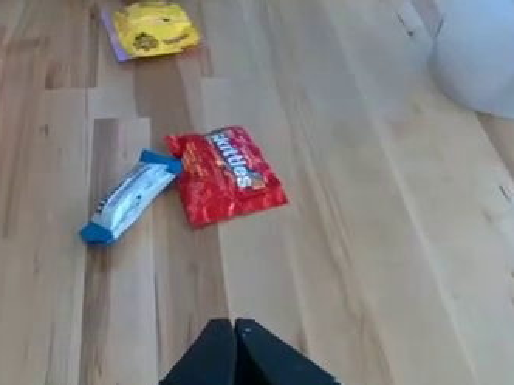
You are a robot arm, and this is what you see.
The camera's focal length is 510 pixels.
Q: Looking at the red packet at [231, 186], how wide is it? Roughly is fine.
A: 7 centimeters wide.
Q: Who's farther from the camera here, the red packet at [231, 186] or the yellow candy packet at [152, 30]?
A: The yellow candy packet, I'd say.
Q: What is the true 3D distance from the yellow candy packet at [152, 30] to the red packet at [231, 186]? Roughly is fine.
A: They're about 19 centimeters apart.
